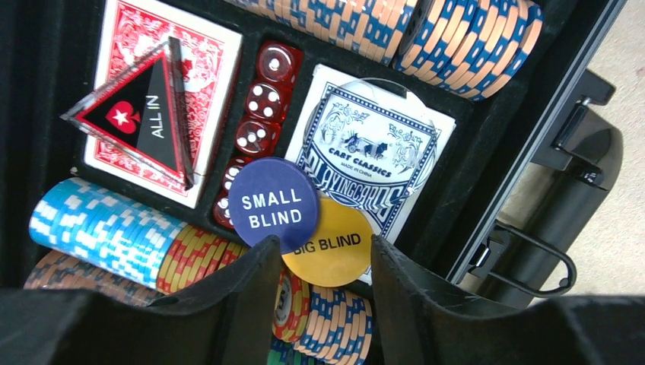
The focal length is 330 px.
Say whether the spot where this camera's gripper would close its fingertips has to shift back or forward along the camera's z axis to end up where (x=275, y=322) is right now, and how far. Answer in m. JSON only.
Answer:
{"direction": "forward", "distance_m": 0.023}

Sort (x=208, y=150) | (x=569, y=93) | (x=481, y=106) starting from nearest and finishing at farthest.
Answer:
(x=569, y=93) → (x=481, y=106) → (x=208, y=150)

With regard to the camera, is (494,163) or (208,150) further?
(208,150)

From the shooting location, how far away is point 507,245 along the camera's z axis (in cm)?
15.9

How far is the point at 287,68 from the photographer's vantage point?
147 millimetres

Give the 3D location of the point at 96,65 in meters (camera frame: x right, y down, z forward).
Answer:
(-0.113, -0.059, 0.158)

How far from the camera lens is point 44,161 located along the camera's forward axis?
0.161m

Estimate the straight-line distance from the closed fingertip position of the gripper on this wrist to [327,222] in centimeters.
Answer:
1.4

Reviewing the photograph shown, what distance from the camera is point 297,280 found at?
6.67 inches

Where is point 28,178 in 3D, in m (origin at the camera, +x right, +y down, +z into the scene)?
(-0.149, -0.004, 0.162)

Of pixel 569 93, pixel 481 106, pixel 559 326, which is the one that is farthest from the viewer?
pixel 481 106

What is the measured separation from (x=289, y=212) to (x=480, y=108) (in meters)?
0.094

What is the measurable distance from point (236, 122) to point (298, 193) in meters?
0.049

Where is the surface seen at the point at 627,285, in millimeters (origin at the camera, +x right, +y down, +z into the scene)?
(163, 54, 178)

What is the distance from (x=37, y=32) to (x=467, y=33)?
175mm

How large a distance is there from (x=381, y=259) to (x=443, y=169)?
5.6 cm

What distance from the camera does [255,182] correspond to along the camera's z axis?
0.158 meters

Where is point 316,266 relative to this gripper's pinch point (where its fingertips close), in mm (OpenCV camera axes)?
(-4, 14, 18)

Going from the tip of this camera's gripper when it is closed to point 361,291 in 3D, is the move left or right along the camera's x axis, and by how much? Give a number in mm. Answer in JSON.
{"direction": "right", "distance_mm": 19}

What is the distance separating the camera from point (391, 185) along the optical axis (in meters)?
0.149

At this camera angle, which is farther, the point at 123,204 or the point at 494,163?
the point at 123,204

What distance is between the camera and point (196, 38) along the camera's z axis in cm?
14.8

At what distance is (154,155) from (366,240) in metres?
0.111

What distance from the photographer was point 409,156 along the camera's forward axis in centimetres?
14.5

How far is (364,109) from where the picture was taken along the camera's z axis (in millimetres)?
141

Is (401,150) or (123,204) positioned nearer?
(401,150)
